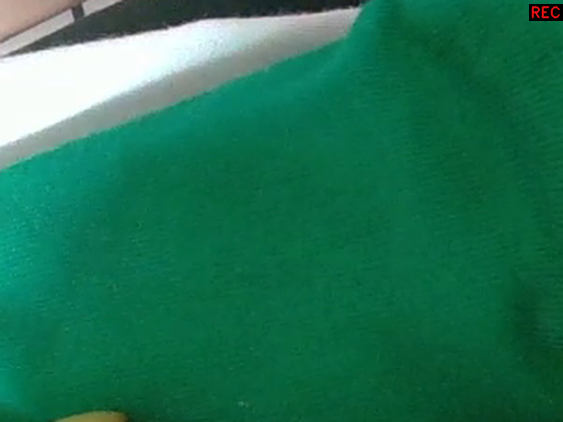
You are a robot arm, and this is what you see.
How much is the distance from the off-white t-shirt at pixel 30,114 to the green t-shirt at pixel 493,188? The distance is about 69 mm.
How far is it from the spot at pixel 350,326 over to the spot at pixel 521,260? The distance is about 22 mm.
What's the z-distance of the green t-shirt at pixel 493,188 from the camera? 84 mm.
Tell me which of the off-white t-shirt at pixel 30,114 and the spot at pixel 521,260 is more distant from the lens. I'd go with the off-white t-shirt at pixel 30,114.
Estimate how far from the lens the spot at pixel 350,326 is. 88 mm or so.
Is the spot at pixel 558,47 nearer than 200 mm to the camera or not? Yes
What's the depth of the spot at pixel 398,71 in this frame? I'd estimate 91 mm.
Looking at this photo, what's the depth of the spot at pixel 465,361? 84 mm from the camera.
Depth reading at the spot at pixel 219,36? Looks like 109 mm.
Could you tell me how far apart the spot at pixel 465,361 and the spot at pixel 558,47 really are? Estimated: 37 mm.
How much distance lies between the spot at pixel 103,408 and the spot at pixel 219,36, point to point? 54 mm
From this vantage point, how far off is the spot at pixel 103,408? 97 mm, roughly.
